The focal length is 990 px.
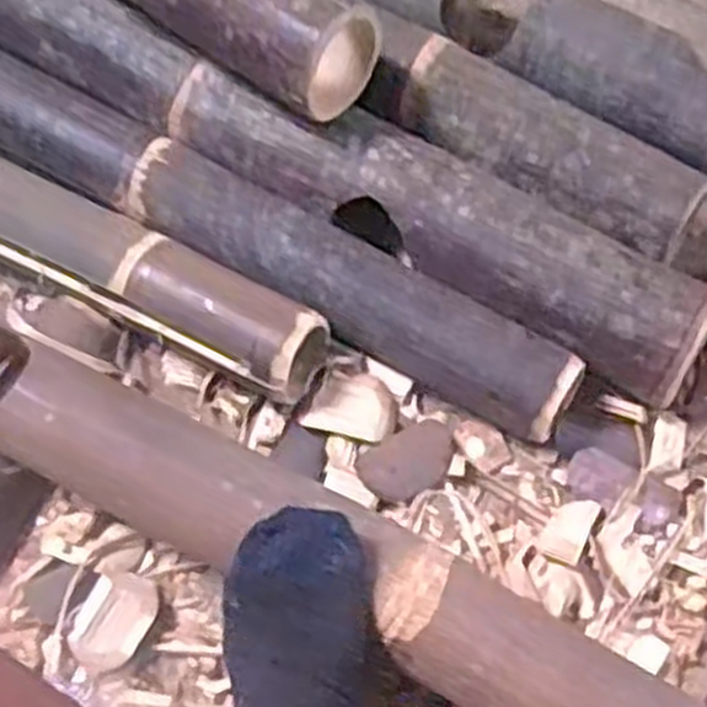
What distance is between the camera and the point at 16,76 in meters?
0.807

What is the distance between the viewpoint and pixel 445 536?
65.8 cm

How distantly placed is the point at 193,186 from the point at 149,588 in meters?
0.278

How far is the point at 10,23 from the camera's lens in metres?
0.798

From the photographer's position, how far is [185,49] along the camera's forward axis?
757 millimetres

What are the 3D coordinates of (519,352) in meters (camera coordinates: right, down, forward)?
(0.109, 0.001, 0.650)

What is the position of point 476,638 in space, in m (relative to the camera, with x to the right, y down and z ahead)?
(0.068, 0.159, 0.527)

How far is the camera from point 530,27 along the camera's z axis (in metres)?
0.744

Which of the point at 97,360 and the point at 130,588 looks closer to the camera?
the point at 130,588

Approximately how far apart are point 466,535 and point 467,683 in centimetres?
14.0

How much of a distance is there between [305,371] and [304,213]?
0.107 meters

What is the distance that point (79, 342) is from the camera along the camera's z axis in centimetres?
73.7

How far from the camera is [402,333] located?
0.675 m

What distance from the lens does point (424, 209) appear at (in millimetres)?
686

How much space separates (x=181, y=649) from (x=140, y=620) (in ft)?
0.107

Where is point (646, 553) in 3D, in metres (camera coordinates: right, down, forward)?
(0.192, 0.131, 0.621)

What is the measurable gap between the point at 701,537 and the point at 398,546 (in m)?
0.221

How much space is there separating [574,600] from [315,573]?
0.183 meters

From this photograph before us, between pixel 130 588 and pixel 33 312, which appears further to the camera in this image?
pixel 33 312

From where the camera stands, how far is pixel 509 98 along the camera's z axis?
2.340 ft
